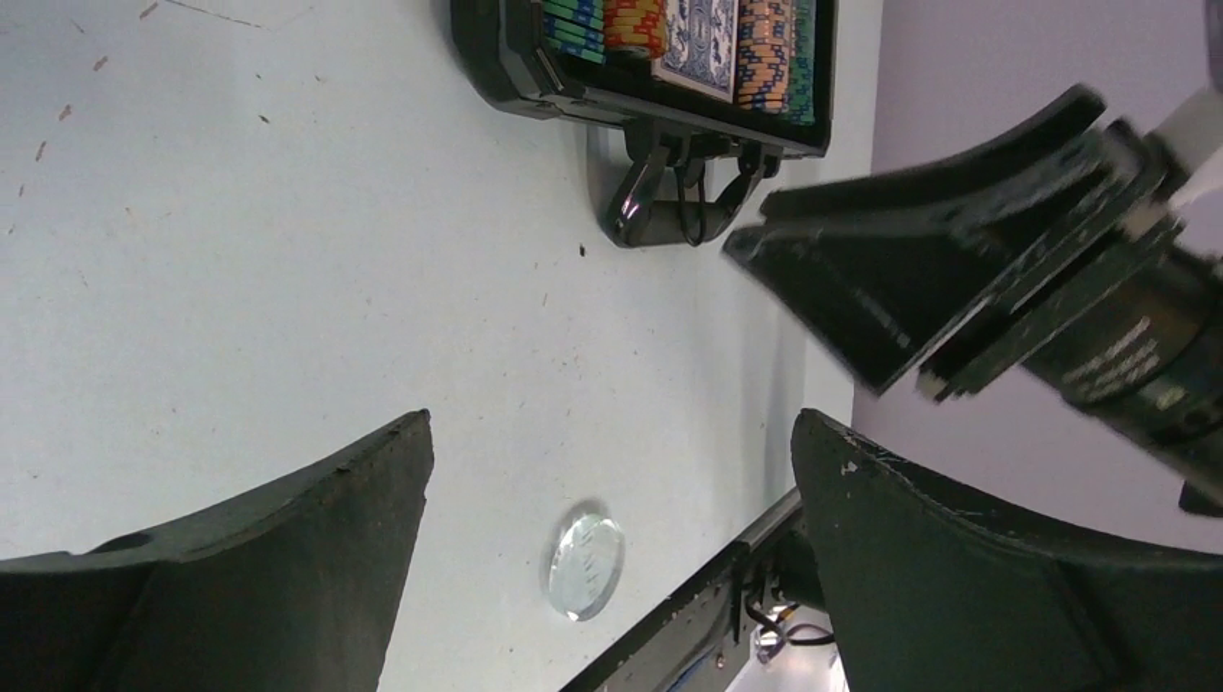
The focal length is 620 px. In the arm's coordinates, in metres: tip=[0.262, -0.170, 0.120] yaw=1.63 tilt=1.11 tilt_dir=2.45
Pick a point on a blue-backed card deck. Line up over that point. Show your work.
Blue-backed card deck: pixel (694, 65)
Going straight down, the gripper lands at: (343, 372)
Error right in the picture ≈ 0.198 m
Error up in the picture ≈ 0.141 m
Picture right, in the arm's axes = (cos(yaw), sin(yaw)) = (cos(1.63), sin(1.63)) = (-0.059, 0.998)
Picture up, in the arm's axes = (-sin(yaw), cos(yaw)) = (-0.998, -0.059)
Move = error right × picture right + error up × picture up = 0.198 × (-0.059, 0.998) + 0.141 × (-0.998, -0.059) = (-0.152, 0.189) m
Target = tip + move = (0.262, -0.170) + (-0.152, 0.189) = (0.110, 0.019) m
Distance to move = √((-0.152)² + 0.189²) = 0.243 m
Already lined up (within 0.02 m)? 0.243 ≥ 0.02, so no
